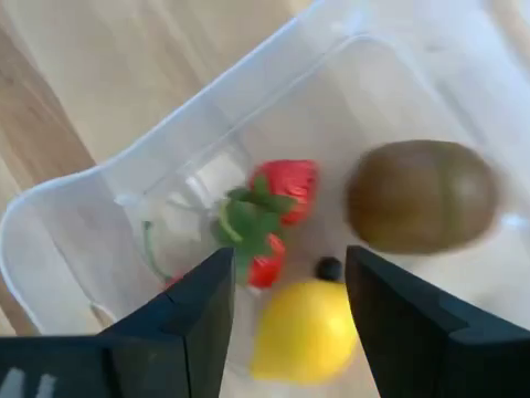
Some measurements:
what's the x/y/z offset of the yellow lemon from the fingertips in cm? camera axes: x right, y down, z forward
[1.0, 3.7, 4.4]
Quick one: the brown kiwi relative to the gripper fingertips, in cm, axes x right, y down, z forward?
[5.4, -1.9, 3.4]
